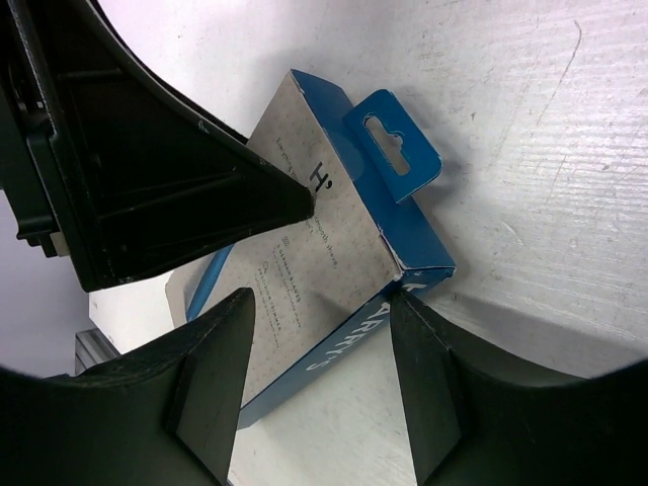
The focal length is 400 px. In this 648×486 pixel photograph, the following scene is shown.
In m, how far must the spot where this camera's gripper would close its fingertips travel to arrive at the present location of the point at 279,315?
0.037

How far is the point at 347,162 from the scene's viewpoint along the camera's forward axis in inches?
6.17

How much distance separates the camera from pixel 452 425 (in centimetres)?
7.4

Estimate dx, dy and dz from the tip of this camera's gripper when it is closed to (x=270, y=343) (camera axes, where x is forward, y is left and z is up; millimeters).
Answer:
(33, 20, -28)

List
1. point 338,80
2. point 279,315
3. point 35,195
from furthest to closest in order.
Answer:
1. point 338,80
2. point 279,315
3. point 35,195

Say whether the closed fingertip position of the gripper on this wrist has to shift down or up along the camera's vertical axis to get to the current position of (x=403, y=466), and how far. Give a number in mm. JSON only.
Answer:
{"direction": "down", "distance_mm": 88}

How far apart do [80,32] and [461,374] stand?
0.404 ft

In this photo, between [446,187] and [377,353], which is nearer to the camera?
[446,187]

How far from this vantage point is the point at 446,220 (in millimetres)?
168

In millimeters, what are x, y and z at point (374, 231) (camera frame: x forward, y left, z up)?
(141, -18, 4)

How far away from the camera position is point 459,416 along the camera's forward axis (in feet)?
0.231

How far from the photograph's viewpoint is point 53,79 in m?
0.100

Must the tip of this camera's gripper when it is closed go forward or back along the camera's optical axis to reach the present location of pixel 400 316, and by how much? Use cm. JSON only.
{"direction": "back", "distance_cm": 2.4}

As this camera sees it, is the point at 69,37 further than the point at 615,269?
No

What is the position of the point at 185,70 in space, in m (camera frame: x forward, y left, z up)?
(0.329, 0.113, 0.142)

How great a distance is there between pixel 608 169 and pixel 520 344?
0.223 ft

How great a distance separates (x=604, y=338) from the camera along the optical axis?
0.130 meters

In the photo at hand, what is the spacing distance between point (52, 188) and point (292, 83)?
0.111m

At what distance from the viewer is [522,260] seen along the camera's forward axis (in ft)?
0.483

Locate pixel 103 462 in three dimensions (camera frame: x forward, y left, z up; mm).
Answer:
(57, 31, -32)

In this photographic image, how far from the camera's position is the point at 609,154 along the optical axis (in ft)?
0.417

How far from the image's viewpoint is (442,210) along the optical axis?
169 mm

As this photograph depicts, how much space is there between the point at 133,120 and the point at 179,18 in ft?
0.890

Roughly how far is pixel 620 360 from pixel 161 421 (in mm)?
137

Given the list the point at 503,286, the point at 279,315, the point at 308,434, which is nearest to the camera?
the point at 503,286

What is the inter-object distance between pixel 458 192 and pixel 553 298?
5.4 cm

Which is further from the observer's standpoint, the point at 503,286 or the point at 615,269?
the point at 503,286
